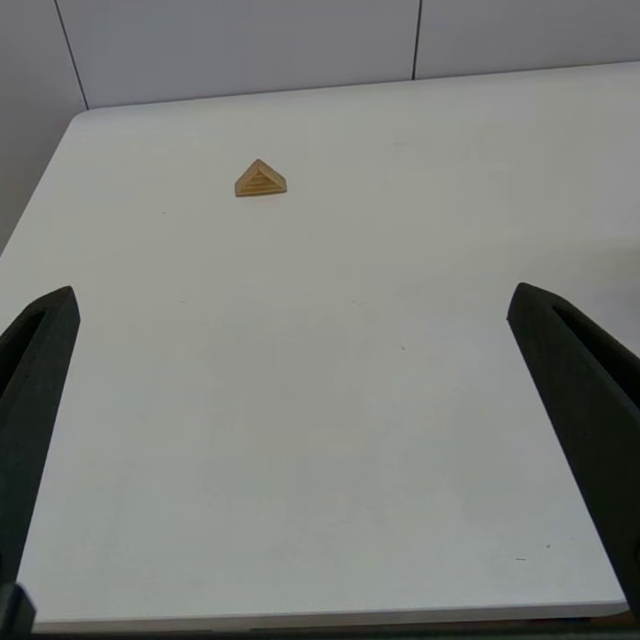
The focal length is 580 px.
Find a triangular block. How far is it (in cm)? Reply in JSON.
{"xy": [261, 180], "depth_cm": 52.4}
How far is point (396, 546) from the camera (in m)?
0.289
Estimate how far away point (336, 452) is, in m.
0.330
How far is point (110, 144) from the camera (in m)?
0.632
